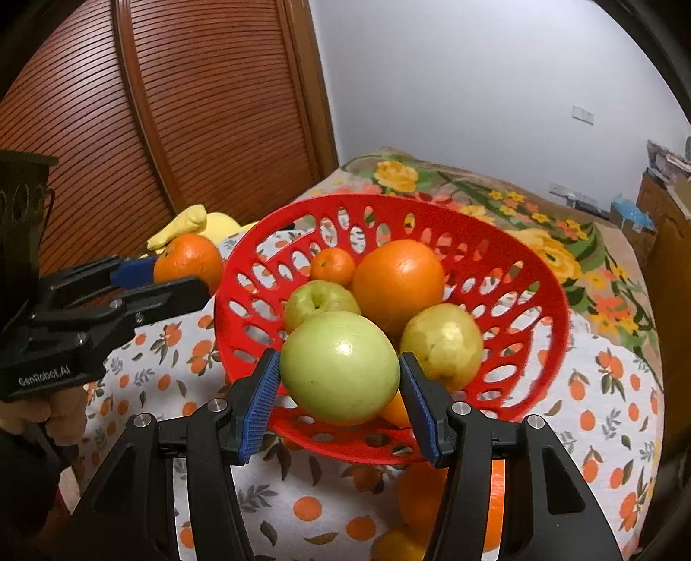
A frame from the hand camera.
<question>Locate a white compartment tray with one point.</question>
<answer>I can't see the white compartment tray here.</answer>
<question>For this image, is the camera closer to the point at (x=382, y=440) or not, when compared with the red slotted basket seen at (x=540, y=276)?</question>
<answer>no</answer>
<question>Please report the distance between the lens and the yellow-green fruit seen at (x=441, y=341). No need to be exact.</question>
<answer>The camera depth at the yellow-green fruit seen at (x=441, y=341) is 15cm.</answer>
